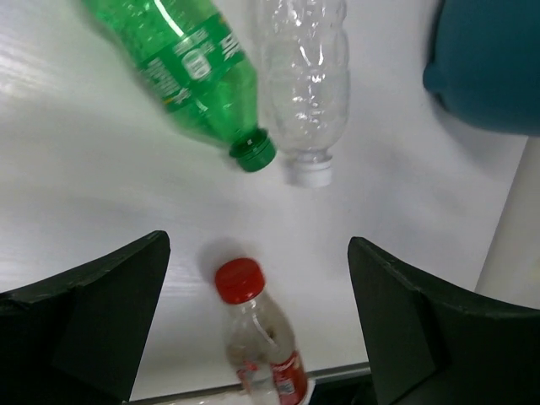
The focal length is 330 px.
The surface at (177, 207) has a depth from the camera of 0.251 m.
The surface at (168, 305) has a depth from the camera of 0.265 m.
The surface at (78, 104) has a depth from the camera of 0.199 m.
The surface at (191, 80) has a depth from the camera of 0.179 m.
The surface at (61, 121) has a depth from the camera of 0.196 m.
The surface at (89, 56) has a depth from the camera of 0.197 m.
